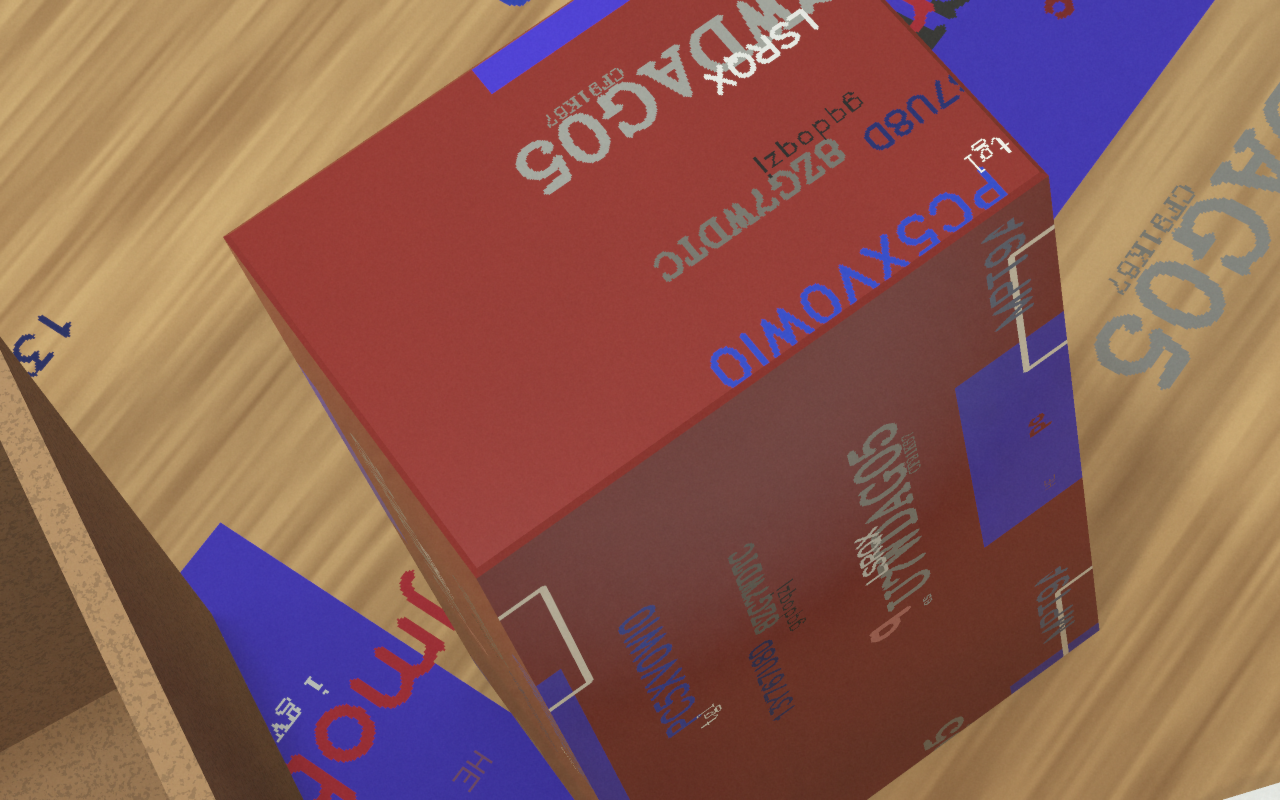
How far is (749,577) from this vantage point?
17.78 inches

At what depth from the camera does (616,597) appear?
0.43m

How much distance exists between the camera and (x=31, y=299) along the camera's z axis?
624 millimetres

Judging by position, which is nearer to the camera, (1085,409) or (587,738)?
(587,738)

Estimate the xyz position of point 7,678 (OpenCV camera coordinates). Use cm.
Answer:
(-11.2, 4.9, 55.8)

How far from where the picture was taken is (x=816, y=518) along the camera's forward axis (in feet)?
1.48

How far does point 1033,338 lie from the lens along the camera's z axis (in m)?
0.45

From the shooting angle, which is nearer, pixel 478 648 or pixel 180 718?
pixel 180 718

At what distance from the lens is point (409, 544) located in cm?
50.9

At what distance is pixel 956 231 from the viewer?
41.2 centimetres

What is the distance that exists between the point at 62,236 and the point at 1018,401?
24.1 centimetres

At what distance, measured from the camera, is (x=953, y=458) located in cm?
46.3

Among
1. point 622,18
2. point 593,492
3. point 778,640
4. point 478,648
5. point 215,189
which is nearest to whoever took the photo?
point 593,492

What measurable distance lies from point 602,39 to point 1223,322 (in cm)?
18.5

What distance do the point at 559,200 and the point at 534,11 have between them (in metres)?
0.22

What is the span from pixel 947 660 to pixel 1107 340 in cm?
8.7

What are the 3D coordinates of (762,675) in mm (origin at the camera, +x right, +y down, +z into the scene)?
(19, 42, 481)
